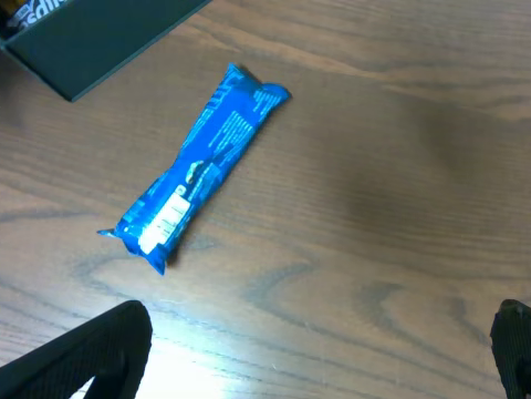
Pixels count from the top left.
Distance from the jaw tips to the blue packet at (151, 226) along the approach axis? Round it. 0.16 m.
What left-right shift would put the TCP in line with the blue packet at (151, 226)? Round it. 0.12 m to the left.
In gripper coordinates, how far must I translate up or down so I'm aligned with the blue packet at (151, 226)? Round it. 0.06 m down.
